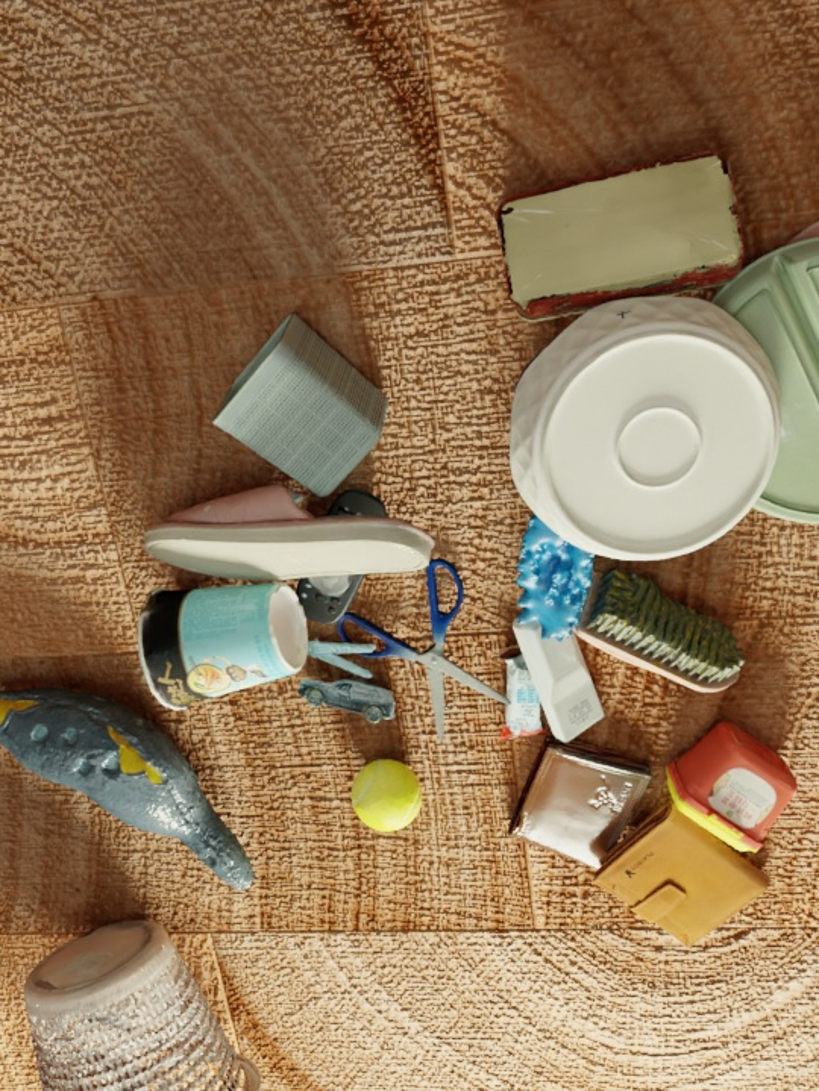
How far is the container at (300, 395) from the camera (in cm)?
111.4
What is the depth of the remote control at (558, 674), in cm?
120.4
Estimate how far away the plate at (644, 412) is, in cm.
101.8
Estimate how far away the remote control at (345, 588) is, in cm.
120.1
